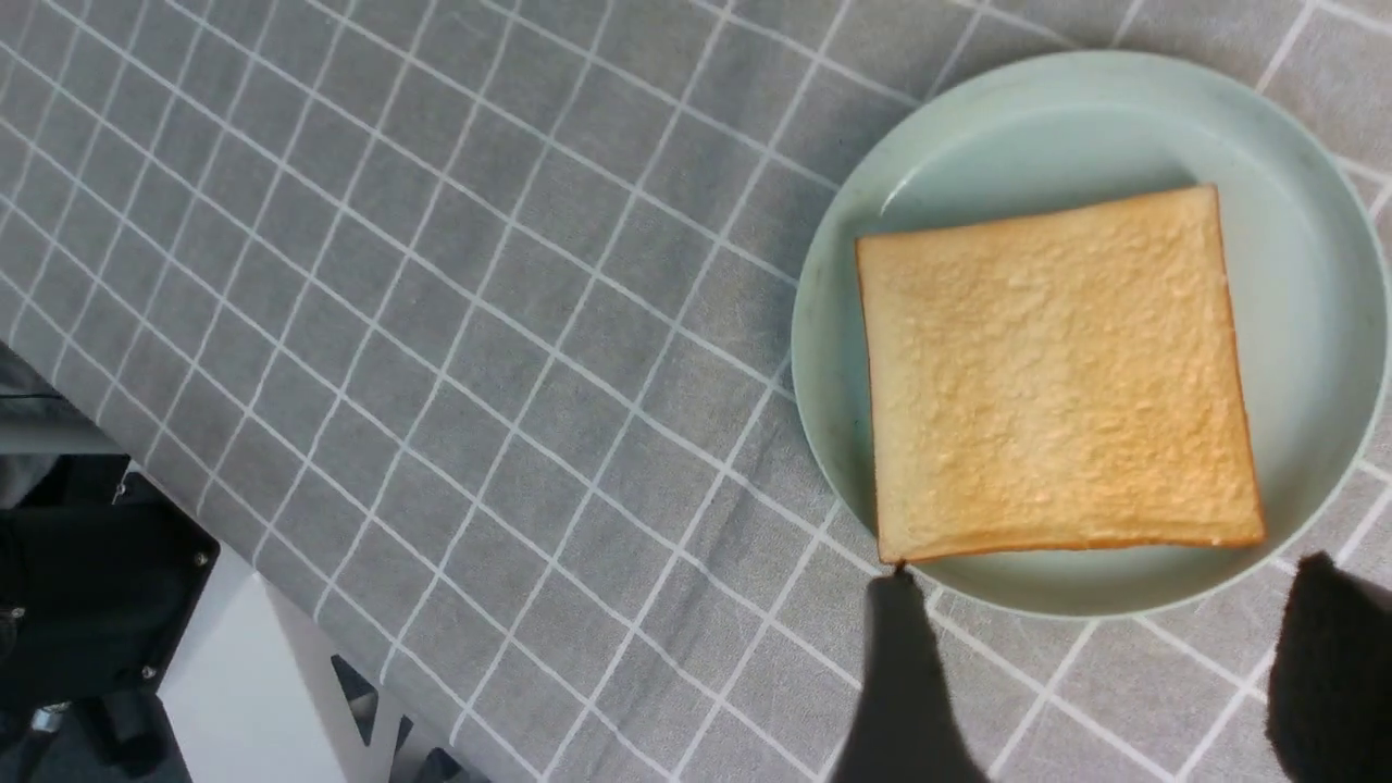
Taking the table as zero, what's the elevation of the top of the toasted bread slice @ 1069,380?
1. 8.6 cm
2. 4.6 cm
2. 4.6 cm
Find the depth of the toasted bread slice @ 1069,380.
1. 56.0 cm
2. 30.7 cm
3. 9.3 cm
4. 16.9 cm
2. 30.7 cm
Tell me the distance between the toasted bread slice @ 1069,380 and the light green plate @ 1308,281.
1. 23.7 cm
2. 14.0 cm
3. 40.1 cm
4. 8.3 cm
4. 8.3 cm
